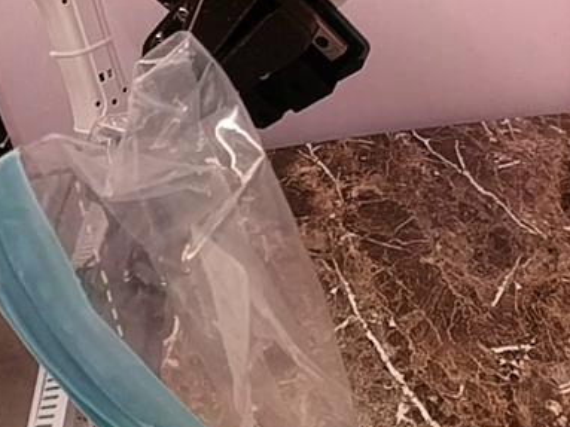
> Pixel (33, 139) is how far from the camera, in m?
Estimated at 0.75m.
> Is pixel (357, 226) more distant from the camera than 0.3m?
yes
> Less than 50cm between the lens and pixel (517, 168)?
no
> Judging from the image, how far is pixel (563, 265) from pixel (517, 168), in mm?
Somewhere around 195mm.
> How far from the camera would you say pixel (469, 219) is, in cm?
About 57cm from the camera.
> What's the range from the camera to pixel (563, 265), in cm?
Looks like 49cm.
